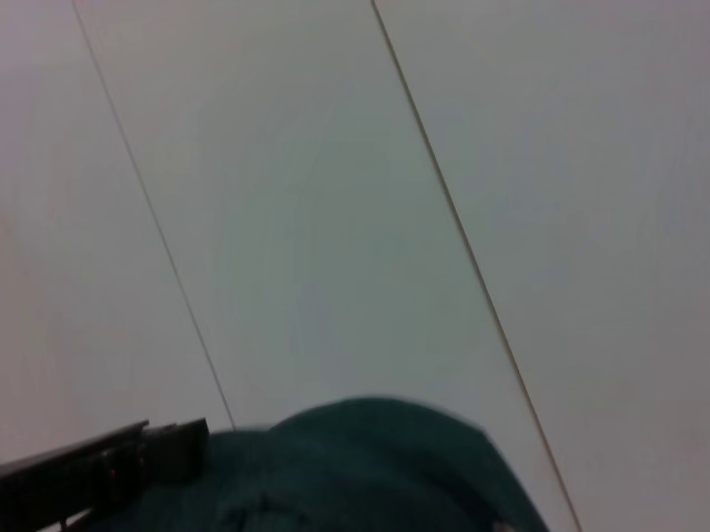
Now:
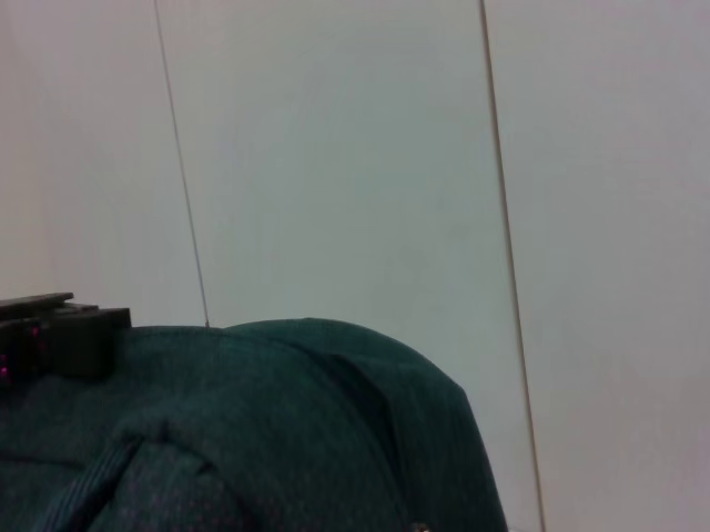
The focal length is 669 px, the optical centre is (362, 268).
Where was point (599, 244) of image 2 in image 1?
[566, 283]
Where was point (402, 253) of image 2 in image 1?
[402, 329]
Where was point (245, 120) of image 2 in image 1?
[238, 244]
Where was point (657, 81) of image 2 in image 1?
[574, 141]
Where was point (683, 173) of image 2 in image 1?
[617, 209]
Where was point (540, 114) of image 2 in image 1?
[488, 186]
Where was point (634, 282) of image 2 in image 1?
[603, 308]
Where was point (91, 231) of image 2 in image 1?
[115, 375]
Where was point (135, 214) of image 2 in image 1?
[154, 350]
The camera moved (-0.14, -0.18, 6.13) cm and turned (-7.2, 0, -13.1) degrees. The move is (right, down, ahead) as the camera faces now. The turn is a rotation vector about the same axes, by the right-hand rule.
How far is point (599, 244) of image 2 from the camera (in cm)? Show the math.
Same point in image 1: (566, 283)
Lens distortion: small
Corrected for the turn = (566, 283) rotated by (7.2, 0, 13.1) degrees = (567, 245)
Disparity in x = 567 - 599 = -32 px
Pixels from centre = 567 - 362 = 205 px
Depth = (focal length × move right - pixels from centre × move ahead) / disparity = (669 × (-0.14) - 205 × 6.13) / (-32) = (-93.66 - 1256.65) / (-32) = -1350.31 / (-32) = 42.2 cm
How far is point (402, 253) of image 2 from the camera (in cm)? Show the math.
Same point in image 1: (402, 329)
Lens distortion: small
Corrected for the turn = (402, 329) rotated by (7.2, 0, 13.1) degrees = (397, 253)
Disparity in x = 397 - 402 = -5 px, too small to triangulate
Depth by eye ≈ 53.0 cm
